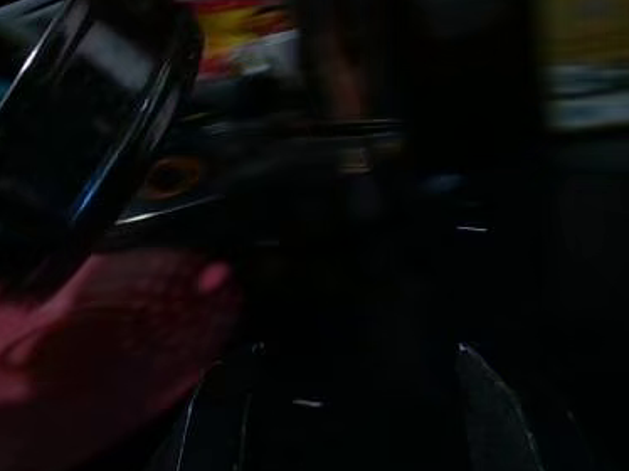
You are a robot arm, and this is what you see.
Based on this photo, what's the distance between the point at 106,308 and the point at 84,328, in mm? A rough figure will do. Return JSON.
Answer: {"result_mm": 18}
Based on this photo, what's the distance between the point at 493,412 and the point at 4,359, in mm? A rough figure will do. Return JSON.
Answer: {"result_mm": 311}
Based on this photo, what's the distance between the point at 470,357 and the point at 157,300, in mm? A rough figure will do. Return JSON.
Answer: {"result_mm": 269}
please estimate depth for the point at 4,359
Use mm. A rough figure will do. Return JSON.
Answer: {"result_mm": 339}
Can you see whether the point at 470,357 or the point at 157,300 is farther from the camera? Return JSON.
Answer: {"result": "point at 157,300"}
